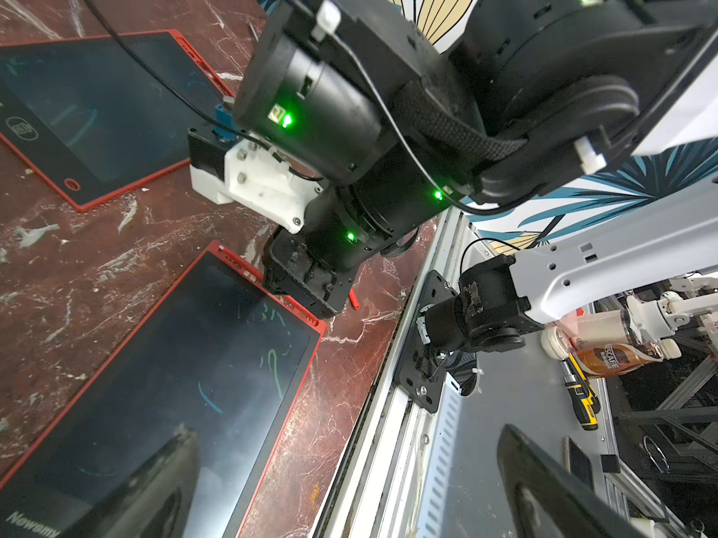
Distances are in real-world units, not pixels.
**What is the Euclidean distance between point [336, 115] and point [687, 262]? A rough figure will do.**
~293 millimetres

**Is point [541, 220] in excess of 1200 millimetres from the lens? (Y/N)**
N

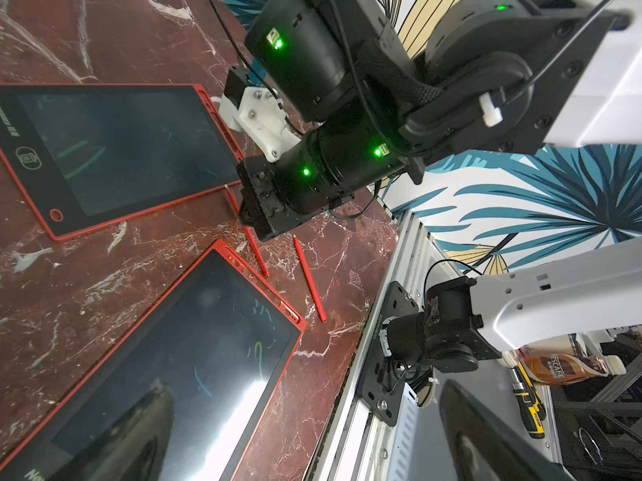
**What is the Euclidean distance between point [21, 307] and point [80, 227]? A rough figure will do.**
~68 millimetres

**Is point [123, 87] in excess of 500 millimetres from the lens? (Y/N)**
N

